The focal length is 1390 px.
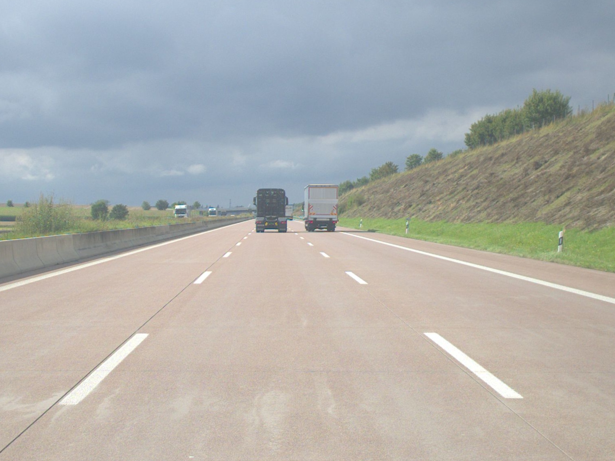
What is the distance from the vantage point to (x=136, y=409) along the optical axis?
35.0ft

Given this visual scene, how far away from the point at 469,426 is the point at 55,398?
3456mm

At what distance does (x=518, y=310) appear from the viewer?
2147cm

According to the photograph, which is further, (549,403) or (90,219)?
(90,219)

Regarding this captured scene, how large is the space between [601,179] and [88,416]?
67.7m

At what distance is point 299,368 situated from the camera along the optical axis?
13.4 meters

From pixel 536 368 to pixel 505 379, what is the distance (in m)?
0.93

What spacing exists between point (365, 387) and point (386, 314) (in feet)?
27.5

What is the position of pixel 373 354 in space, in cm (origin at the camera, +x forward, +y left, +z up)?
(1479, -71, -131)

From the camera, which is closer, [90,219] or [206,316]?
[206,316]

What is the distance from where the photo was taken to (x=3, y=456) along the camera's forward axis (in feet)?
28.1

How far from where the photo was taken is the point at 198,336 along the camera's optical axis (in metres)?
16.6

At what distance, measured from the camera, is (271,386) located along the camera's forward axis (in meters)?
12.0

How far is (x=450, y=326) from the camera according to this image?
18.6 m

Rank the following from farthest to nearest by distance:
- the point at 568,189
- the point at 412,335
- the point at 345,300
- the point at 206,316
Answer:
the point at 568,189, the point at 345,300, the point at 206,316, the point at 412,335

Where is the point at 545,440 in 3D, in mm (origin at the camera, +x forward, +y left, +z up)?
(9327, -1592, -1395)

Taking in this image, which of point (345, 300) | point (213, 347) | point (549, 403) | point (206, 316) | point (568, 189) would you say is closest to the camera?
point (549, 403)

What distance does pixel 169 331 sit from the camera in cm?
1730

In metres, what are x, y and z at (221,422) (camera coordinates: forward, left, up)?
(10.04, 0.62, -1.38)

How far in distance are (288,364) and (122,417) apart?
3.80m

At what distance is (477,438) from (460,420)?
89cm

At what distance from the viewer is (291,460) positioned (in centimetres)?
853

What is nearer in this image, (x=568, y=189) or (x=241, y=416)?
(x=241, y=416)
